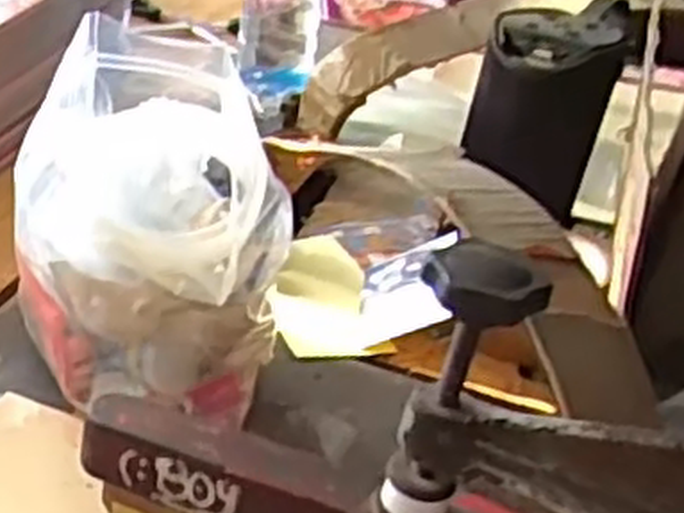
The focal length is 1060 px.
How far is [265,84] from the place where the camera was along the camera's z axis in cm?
95.3

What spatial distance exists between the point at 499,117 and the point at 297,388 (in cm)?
20.7

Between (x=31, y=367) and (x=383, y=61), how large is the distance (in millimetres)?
349

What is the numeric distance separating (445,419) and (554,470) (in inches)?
1.47

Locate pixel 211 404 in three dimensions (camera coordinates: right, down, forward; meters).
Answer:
(-0.062, 0.071, 0.506)

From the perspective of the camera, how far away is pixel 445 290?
32.8 cm

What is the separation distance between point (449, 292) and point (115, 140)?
0.235 meters

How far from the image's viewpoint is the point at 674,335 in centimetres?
63.5

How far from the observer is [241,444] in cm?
40.3

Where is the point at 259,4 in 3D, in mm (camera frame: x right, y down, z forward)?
(-70, -206, 892)

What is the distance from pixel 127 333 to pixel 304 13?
0.489m

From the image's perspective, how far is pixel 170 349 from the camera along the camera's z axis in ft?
1.562

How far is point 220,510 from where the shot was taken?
39.8cm

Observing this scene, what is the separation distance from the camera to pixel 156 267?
458mm

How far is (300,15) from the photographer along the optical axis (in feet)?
2.945

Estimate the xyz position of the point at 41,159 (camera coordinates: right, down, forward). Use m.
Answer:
(-0.140, -0.046, 0.487)

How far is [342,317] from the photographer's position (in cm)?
64.3

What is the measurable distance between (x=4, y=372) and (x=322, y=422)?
16.7 cm
